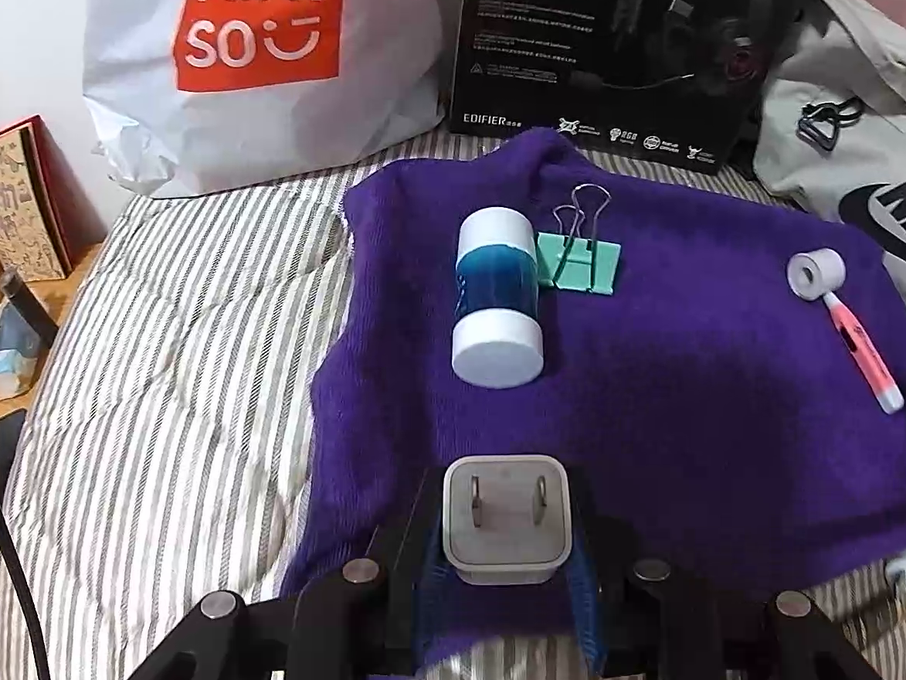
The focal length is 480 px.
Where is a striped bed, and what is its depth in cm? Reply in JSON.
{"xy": [163, 403], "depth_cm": 17.8}
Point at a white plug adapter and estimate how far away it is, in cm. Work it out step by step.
Pixel: (507, 519)
Edge pixels: (442, 520), (571, 520)
Apparent size = 571 − 442 = 129 px
Physical size ≈ 2.8 cm
Distance = focal length × physical size ÷ apparent size = 480 × 2.8 ÷ 129 = 10.4 cm
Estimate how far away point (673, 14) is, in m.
0.218
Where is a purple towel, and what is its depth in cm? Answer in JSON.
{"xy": [665, 365], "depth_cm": 21.7}
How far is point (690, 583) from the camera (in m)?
0.073
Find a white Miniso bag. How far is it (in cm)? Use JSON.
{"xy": [256, 9], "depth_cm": 14.2}
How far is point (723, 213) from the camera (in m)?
0.250
